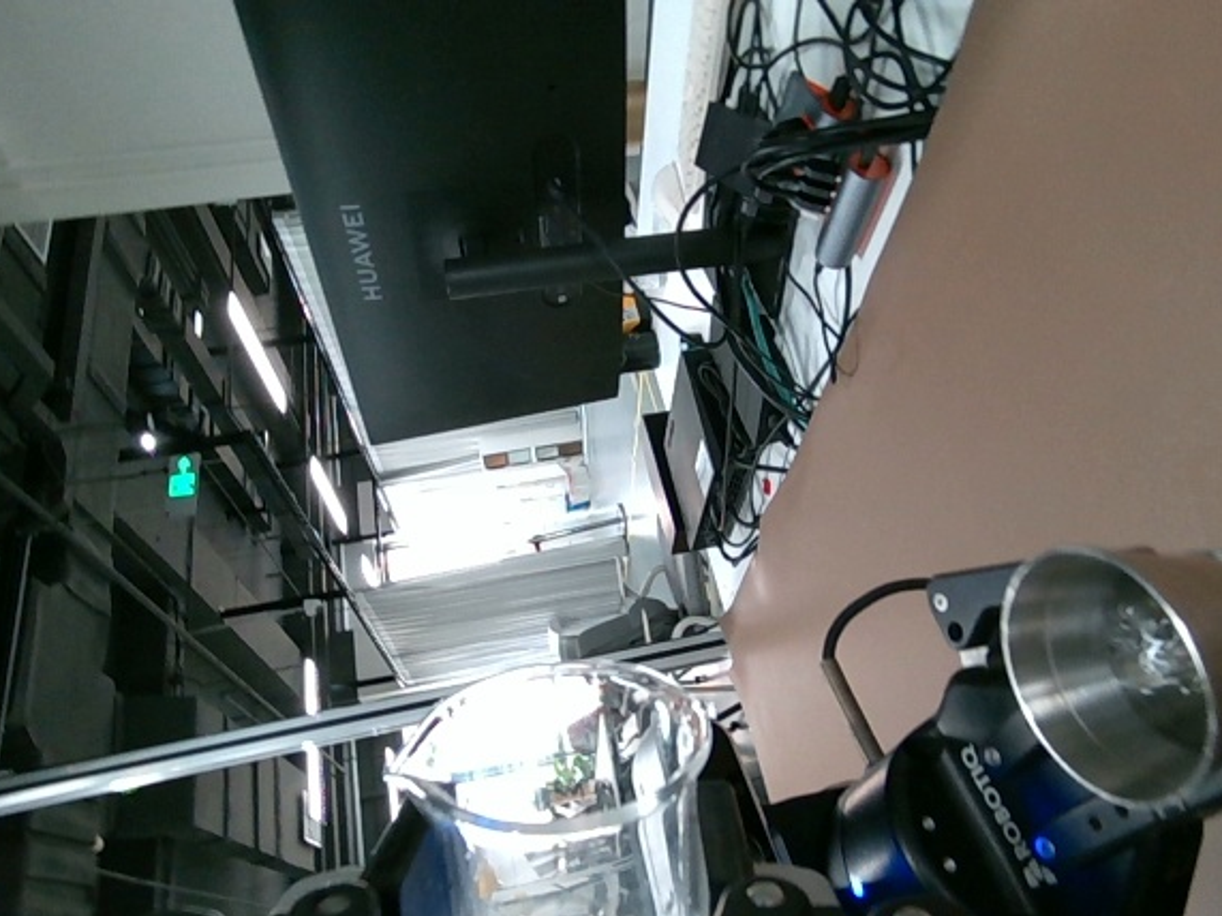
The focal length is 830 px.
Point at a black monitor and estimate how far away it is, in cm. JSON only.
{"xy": [448, 129], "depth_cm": 73.9}
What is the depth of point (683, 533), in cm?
124.9
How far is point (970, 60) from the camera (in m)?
0.467
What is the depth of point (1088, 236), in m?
0.404
